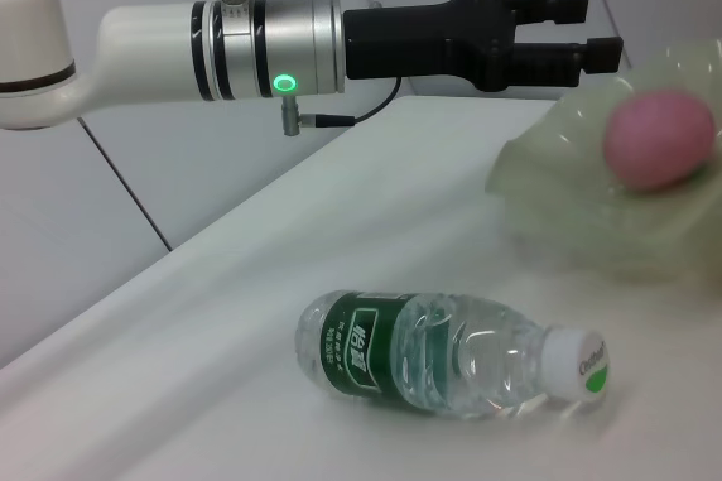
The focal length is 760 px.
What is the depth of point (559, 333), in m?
0.35
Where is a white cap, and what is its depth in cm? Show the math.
Location: (573, 354)
Edges: (569, 399), (579, 330)
Span in the image = sqrt((579 - 569)**2 + (399 - 330)**2) = 70 px
Physical span ~ 3.0 cm
Depth = focal length * physical span / span in the image = 760 * 3.0 / 70 = 32.6 cm
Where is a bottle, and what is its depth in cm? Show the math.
Location: (462, 355)
Edges: (441, 411), (462, 296)
Span in the image = sqrt((462 - 441)**2 + (411 - 296)**2) = 117 px
Physical span ~ 5.8 cm
Depth = focal length * physical span / span in the image = 760 * 5.8 / 117 = 37.7 cm
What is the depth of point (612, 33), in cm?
58.6
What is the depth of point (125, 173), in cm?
84.3
